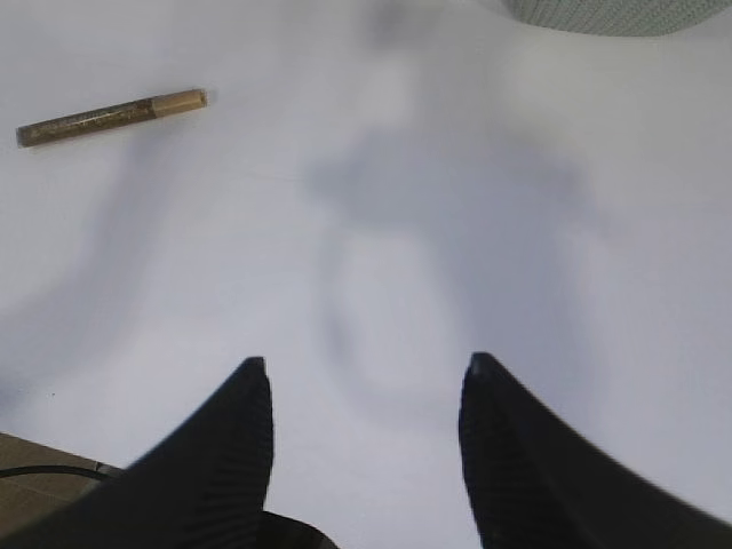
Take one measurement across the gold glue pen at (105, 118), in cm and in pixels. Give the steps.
Actual span ≈ 13.0 cm
Opposite edges: (17, 139), (206, 96)
Apparent span = √((206 − 17)² + (139 − 96)²) = 194 px
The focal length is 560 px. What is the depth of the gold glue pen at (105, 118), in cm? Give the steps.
Depth = focal length × actual span ÷ apparent span = 560 × 13.0 ÷ 194 = 37.5 cm
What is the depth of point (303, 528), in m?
0.37
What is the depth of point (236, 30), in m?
0.38
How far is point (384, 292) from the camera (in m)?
0.36
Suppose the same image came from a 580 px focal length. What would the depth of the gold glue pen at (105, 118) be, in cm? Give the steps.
Depth = focal length × actual span ÷ apparent span = 580 × 13.0 ÷ 194 = 38.9 cm
